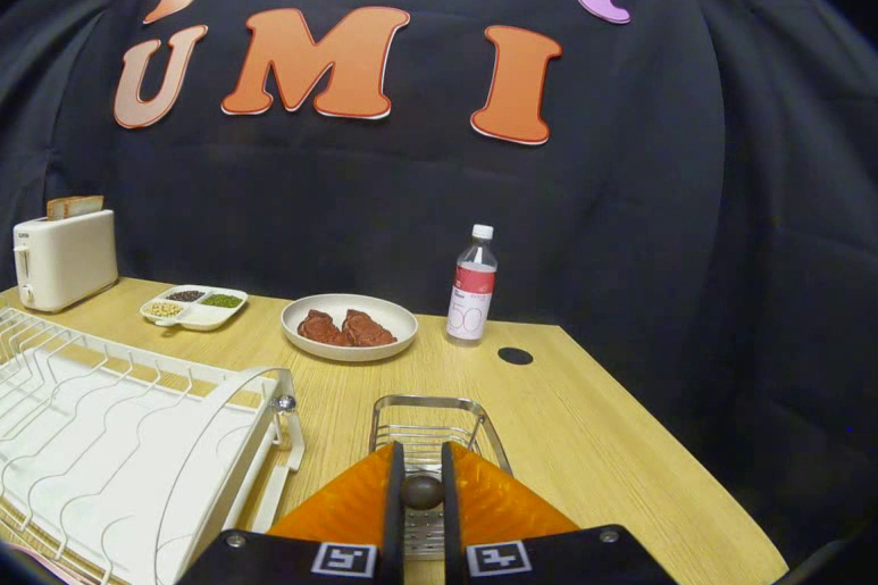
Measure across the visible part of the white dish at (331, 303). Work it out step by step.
Real size: about 19.8 cm
Edges: (281, 321), (416, 334)
Size in the image = sqrt((416 - 281)^2 + (334 - 321)^2) = 136 px
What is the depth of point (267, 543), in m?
0.06
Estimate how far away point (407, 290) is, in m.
0.71
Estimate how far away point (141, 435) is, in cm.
22.5
